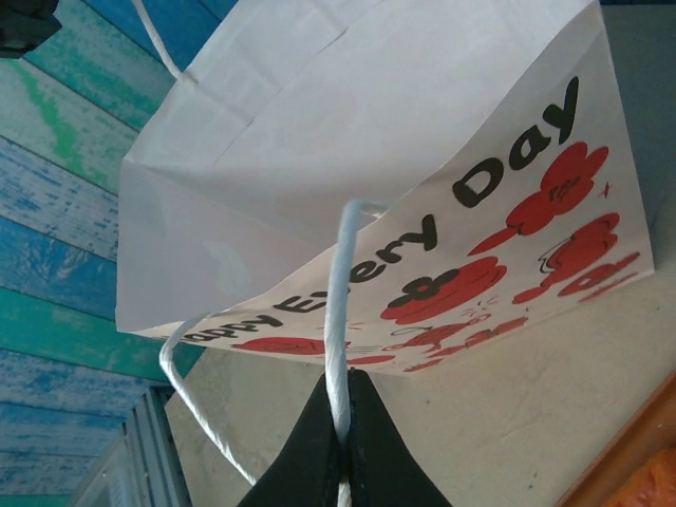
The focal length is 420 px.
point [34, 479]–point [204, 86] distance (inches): 26.9
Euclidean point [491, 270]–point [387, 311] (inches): 1.9
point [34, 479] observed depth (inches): 24.6
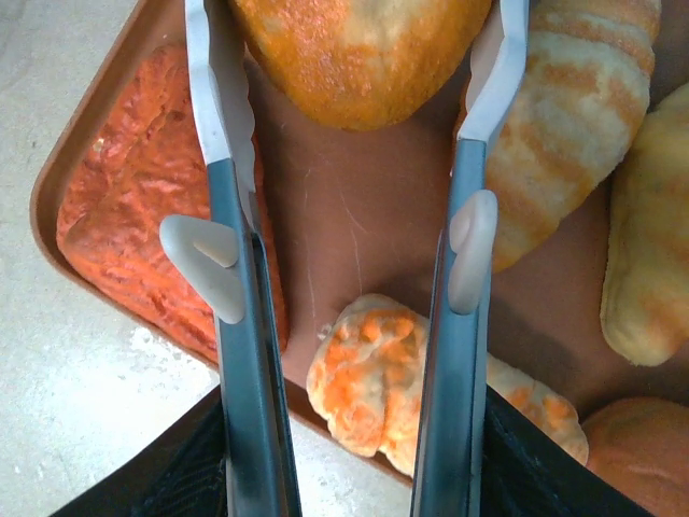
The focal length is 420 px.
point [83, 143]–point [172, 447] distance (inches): 7.1
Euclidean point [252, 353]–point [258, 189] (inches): 4.6
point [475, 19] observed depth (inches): 4.2
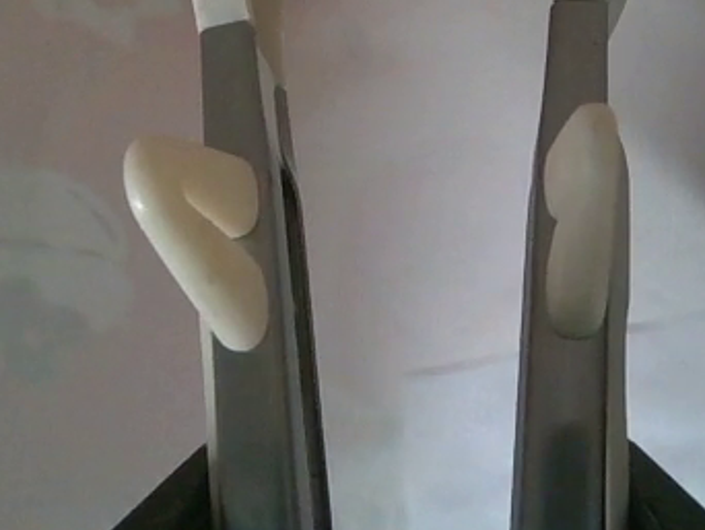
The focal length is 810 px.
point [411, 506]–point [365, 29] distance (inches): 5.4
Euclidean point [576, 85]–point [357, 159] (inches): 6.2
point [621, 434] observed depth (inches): 3.2
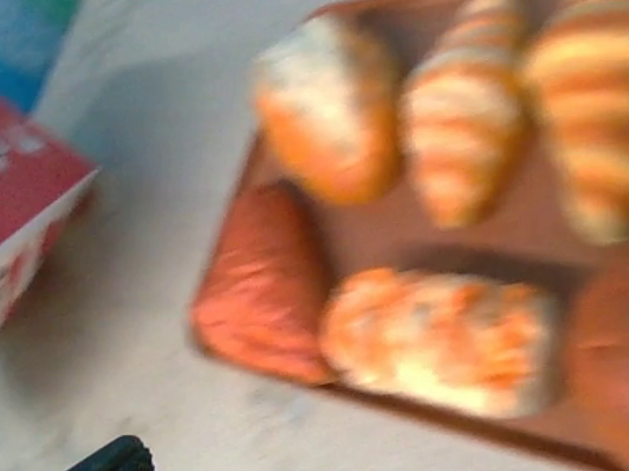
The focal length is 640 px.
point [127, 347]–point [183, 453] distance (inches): 4.5
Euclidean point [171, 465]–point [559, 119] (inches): 12.3
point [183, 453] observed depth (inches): 16.2
